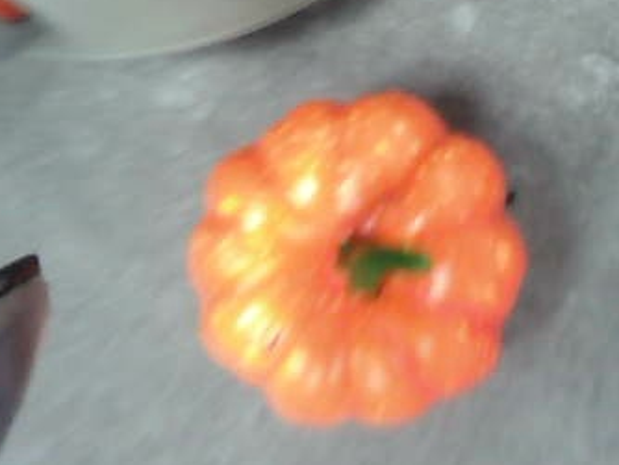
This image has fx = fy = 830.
How far would my fingertips travel in a straight line to get to the orange pumpkin, in inches?
Roughly 2.3 inches
